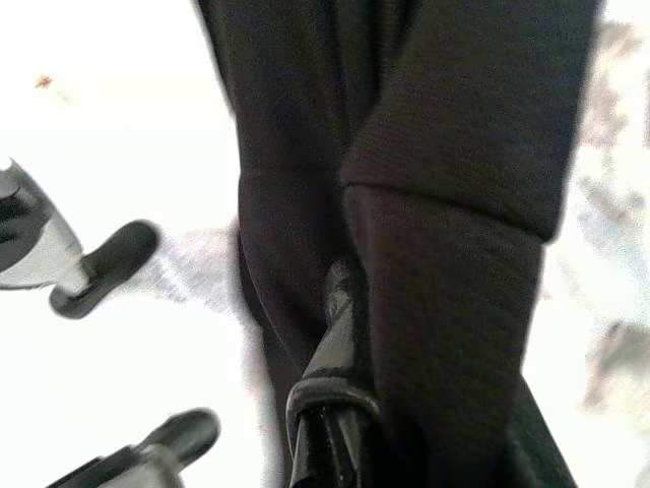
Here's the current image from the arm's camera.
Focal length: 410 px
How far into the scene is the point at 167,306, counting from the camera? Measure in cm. Somewhere near 65.4 cm.
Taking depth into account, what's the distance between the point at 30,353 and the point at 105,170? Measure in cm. My estimate is 30.5 cm.
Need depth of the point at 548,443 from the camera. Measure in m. Roughly 0.068 m.
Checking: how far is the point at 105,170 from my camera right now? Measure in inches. I'd estimate 26.6 in.
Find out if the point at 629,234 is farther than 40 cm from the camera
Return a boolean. true
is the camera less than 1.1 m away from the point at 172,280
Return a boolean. true
